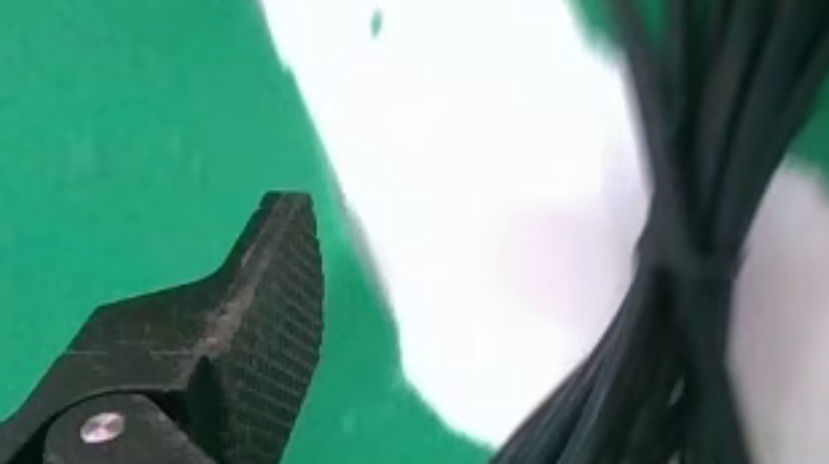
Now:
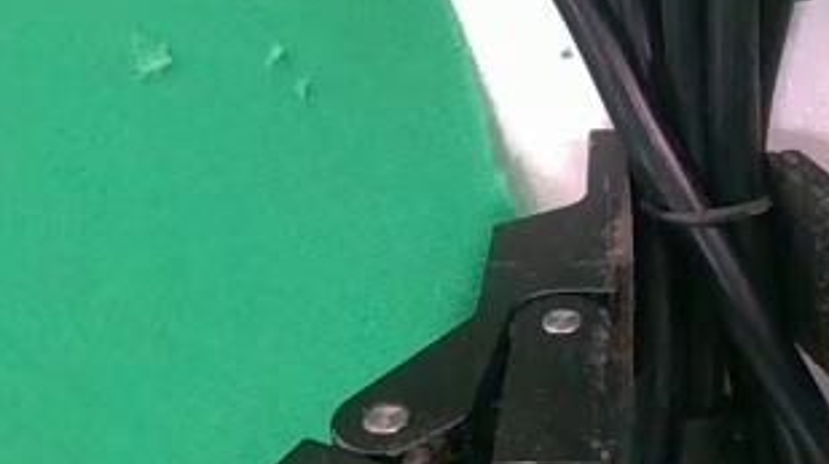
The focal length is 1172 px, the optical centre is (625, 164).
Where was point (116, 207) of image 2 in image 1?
[44, 272]
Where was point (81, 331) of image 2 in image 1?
[13, 371]
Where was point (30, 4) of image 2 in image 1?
out of view
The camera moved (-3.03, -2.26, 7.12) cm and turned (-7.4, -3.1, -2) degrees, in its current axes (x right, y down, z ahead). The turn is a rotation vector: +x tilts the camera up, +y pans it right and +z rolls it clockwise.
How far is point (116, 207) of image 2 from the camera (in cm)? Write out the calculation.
Same point in image 1: (44, 272)
Lens distortion: small
Corrected for the turn = (44, 272) rotated by (7.4, 3.1, 2) degrees = (122, 101)
Parallax in y = 101 - 207 = -106 px
Pixels from centre = 101 - 164 = -63 px
Depth = (focal length * move down - pixels from centre * move ahead) / parallax = (1172 * (-2.26) - (-63) * 7.12) / (-106) = (-2648.72 - (-448.56)) / (-106) = -2200.16 / (-106) = 20.8 cm
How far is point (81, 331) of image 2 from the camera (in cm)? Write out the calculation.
Same point in image 1: (13, 371)
Lens distortion: small
Corrected for the turn = (13, 371) rotated by (7.4, 3.1, 2) degrees = (95, 195)
Parallax in y = 195 - 331 = -136 px
Pixels from centre = 195 - 164 = 31 px
Depth = (focal length * move down - pixels from centre * move ahead) / parallax = (1172 * (-2.26) - 31 * 7.12) / (-136) = (-2648.72 - 220.72) / (-136) = -2869.44 / (-136) = 21.1 cm
